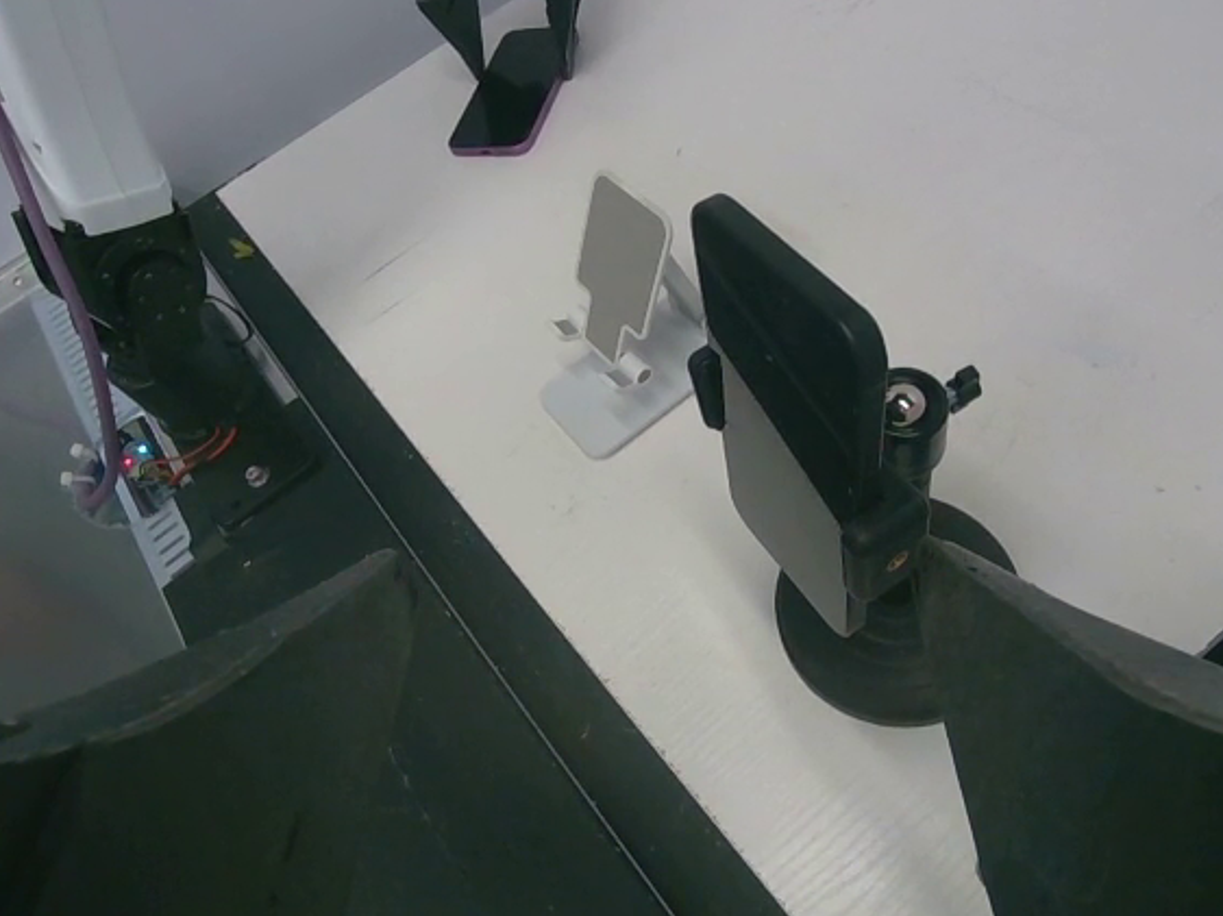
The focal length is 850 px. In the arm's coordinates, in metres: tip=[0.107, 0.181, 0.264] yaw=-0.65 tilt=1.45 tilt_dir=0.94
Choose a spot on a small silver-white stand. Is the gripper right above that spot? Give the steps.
Small silver-white stand: at (636, 325)
Where the gripper would land: (787, 818)
Error right in the image ≈ -0.053 m
Error up in the image ≈ 0.226 m
Image right, in the arm's axes = (cos(yaw), sin(yaw)) = (cos(-0.65), sin(-0.65)) = (0.796, -0.605)
Image up, in the arm's axes = (-sin(yaw), cos(yaw)) = (0.605, 0.796)
Move = error right · image right + error up · image up = -0.053 · (0.796, -0.605) + 0.226 · (0.605, 0.796) = (0.095, 0.212) m
New position = tip + move = (0.107, 0.181) + (0.095, 0.212) = (0.202, 0.393) m
Distance to move = √(0.095² + 0.212²) = 0.232 m
Lined up (within 0.02 m)? 0.232 ≥ 0.02, so no
